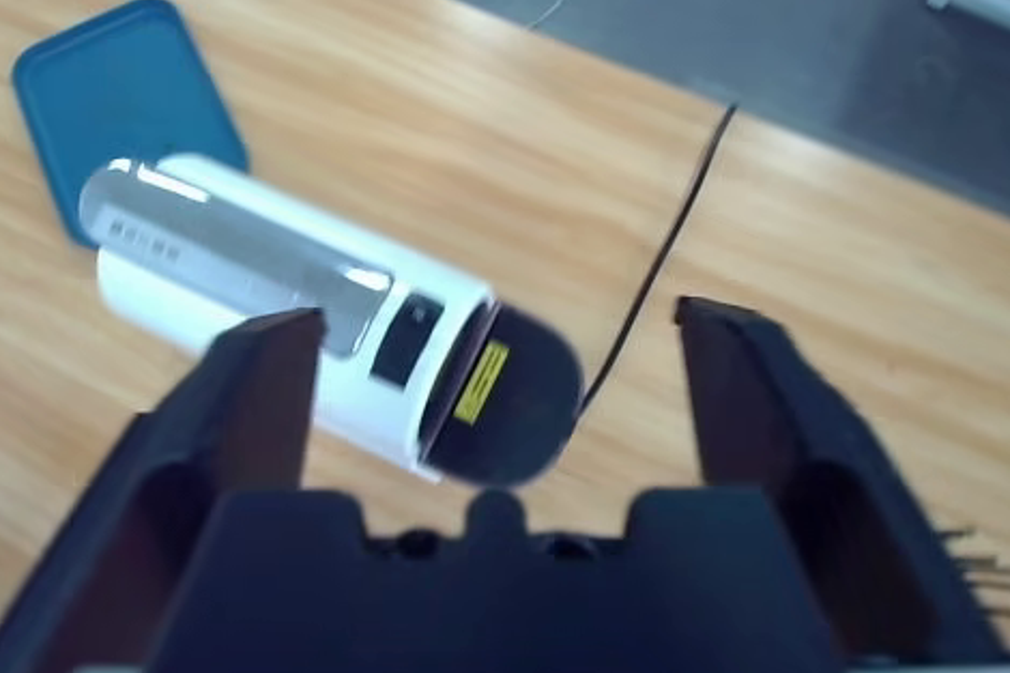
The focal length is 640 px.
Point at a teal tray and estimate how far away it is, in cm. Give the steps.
Location: (123, 89)
Edge pixels: (38, 158), (209, 72)
Size in the image = √((209 − 38)² + (158 − 72)²) = 191 px
Physical size ≈ 17.2 cm
Distance from the camera = focal length × physical size / size in the image = 640 × 17.2 / 191 = 57.6 cm
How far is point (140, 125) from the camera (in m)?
0.592
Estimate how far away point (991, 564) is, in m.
0.455
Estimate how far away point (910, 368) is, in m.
0.530
